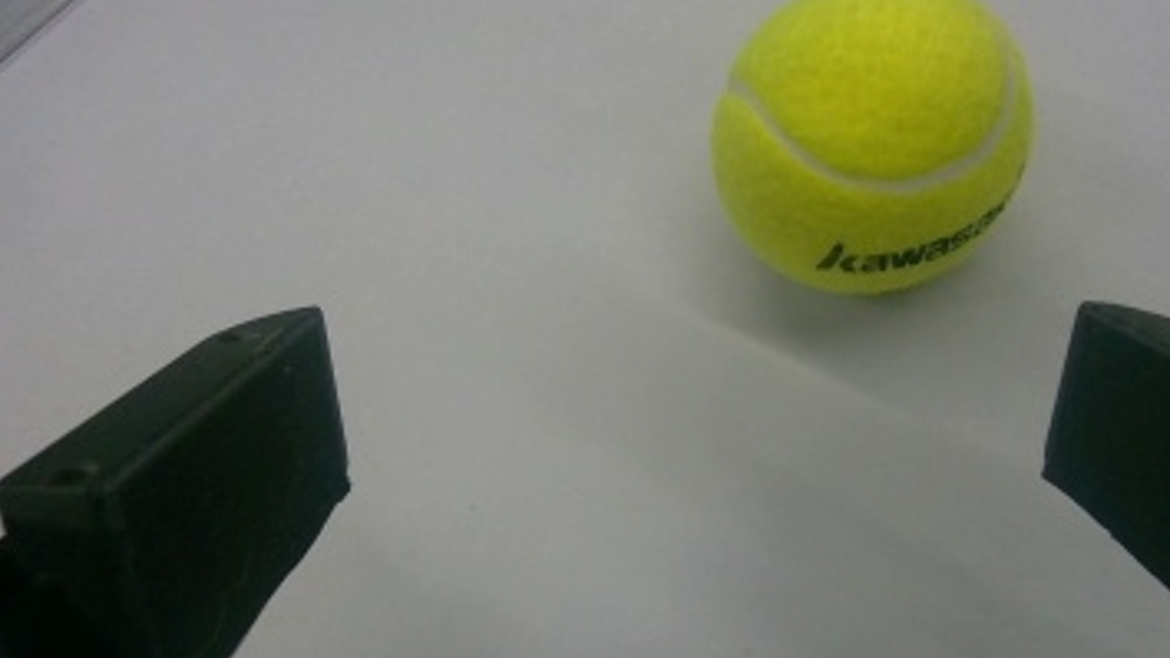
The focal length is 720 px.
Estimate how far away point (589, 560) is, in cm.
16.3
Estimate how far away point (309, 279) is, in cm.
21.9
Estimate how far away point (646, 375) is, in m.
0.180
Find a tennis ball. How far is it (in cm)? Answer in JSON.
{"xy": [874, 107], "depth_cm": 12.6}
